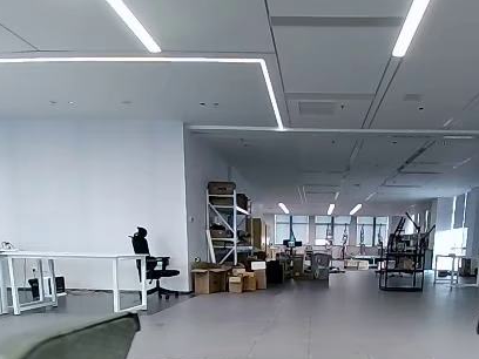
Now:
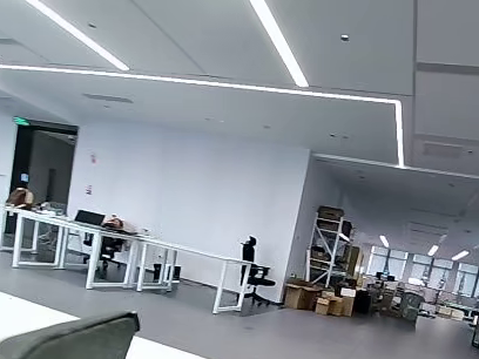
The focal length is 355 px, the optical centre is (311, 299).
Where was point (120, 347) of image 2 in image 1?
on the gripper
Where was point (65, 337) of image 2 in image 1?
on the gripper
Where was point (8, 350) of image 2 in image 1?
on the gripper
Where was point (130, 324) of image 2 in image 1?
on the gripper
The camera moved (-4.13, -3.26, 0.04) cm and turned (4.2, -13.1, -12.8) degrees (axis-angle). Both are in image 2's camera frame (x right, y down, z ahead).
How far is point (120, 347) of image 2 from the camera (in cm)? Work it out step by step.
Match in image 1: it moves with the camera, so can't triangulate
Depth by eye ≈ 9.1 cm
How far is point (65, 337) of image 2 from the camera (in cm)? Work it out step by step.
Match in image 1: it moves with the camera, so can't triangulate
Depth by eye ≈ 6.9 cm
